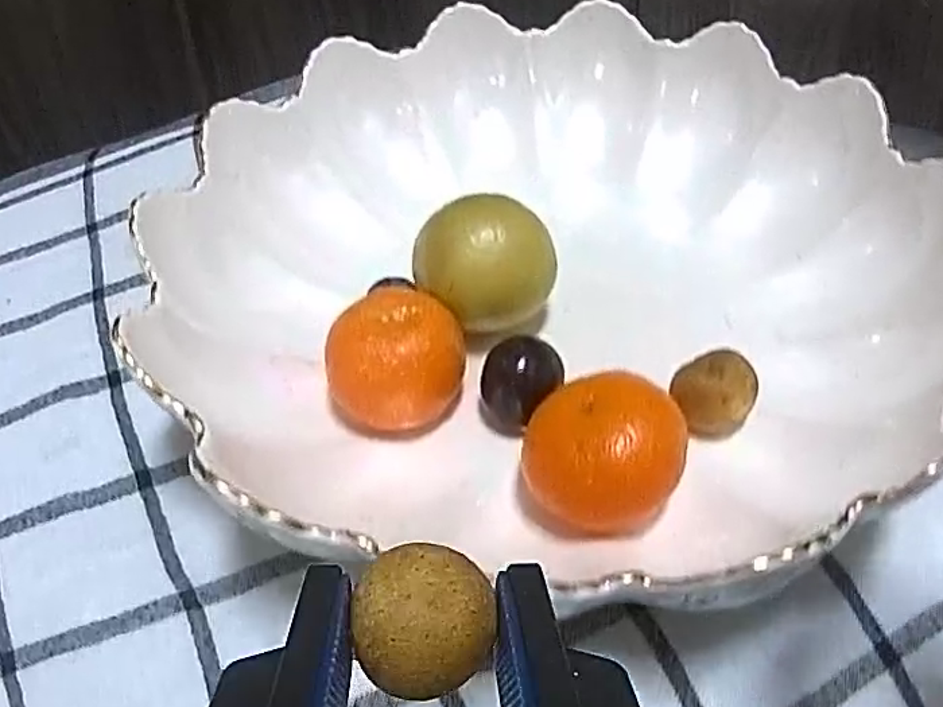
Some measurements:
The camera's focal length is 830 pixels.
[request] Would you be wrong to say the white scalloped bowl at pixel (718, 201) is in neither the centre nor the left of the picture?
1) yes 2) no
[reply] 2
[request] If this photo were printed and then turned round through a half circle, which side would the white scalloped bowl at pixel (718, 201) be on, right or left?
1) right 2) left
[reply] 2
